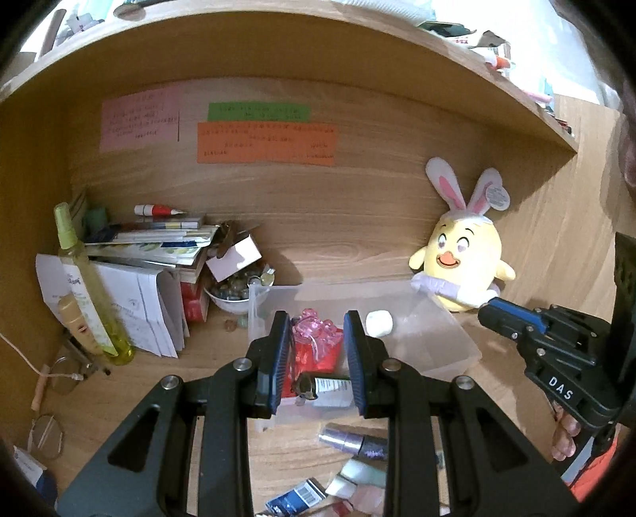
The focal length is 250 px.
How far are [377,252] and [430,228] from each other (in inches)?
5.01

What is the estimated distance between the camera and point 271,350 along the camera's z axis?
8.5 centimetres

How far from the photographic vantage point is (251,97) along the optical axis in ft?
0.91

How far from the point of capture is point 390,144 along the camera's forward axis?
1.179ft

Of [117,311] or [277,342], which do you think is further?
[117,311]

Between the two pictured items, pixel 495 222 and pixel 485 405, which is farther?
pixel 495 222

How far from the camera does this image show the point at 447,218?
388 mm

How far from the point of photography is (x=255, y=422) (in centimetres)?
21.4

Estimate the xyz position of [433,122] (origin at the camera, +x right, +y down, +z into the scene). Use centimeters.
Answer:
(20.5, -23.9, 34.9)

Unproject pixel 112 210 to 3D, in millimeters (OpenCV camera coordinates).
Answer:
(-339, -79, 293)

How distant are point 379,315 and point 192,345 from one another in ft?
0.88

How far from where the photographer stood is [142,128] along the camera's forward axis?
0.827ft

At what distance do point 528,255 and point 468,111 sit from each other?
0.27 meters

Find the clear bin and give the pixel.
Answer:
[437,346]

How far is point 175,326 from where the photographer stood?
26.3 cm

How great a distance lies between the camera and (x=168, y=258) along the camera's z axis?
0.23 metres

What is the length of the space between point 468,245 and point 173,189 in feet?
1.55

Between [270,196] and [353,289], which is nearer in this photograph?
[353,289]

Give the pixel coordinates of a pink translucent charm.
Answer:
(315, 333)
